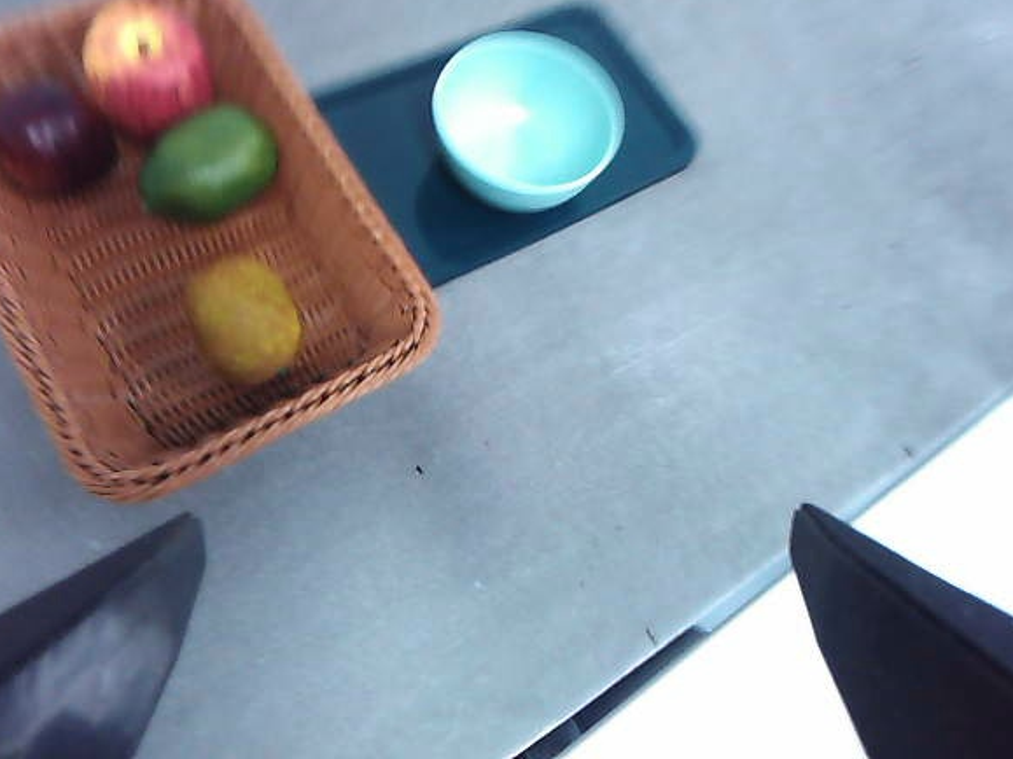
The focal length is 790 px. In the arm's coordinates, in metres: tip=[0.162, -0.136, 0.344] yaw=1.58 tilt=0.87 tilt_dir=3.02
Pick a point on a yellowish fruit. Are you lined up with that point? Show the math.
Yellowish fruit: at (245, 315)
Spot straight below the gripper: (408, 707)
Offset right in the picture ~ -0.097 m
Offset up in the picture ~ 0.179 m
Picture right, in the arm's axes = (cos(yaw), sin(yaw)) = (cos(1.58), sin(1.58)) = (-0.009, 1.000)
Picture up, in the arm's axes = (-sin(yaw), cos(yaw)) = (-1.000, -0.009)
Move = offset right * picture right + offset up * picture up = -0.097 * (-0.009, 1.000) + 0.179 * (-1.000, -0.009) = (-0.178, -0.099) m
Target = tip + move = (0.162, -0.136) + (-0.178, -0.099) = (-0.016, -0.235) m
Distance to move = sqrt((-0.178)**2 + (-0.099)**2) = 0.204 m
Lined up (within 0.02 m)? 0.204 >= 0.02, so no
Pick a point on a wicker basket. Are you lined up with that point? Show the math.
Wicker basket: at (350, 270)
Spot straight below the gripper: (408, 707)
Offset right in the picture ~ -0.048 m
Offset up in the picture ~ 0.227 m
Picture right, in the arm's axes = (cos(yaw), sin(yaw)) = (cos(1.58), sin(1.58)) = (-0.009, 1.000)
Picture up, in the arm's axes = (-sin(yaw), cos(yaw)) = (-1.000, -0.009)
Move = offset right * picture right + offset up * picture up = -0.048 * (-0.009, 1.000) + 0.227 * (-1.000, -0.009) = (-0.227, -0.050) m
Target = tip + move = (0.162, -0.136) + (-0.227, -0.050) = (-0.065, -0.186) m
Distance to move = sqrt((-0.227)**2 + (-0.050)**2) = 0.232 m
Lined up (within 0.02 m)? 0.232 >= 0.02, so no
